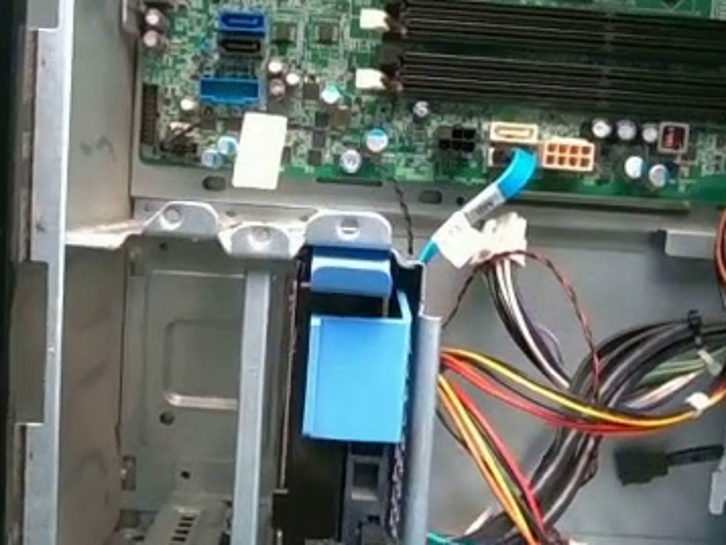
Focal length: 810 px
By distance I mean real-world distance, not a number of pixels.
Point (413, 3) and point (163, 198) sit about 11.9 cm from each other.
Point (342, 285) and point (495, 417) sit about 18.4 cm from each other.
Point (108, 271) and point (464, 171) sit about 13.7 cm from each other.
Looking through the camera, point (342, 285) is about 16.2 cm away.
From the lens, point (495, 417) is about 32.8 cm away.
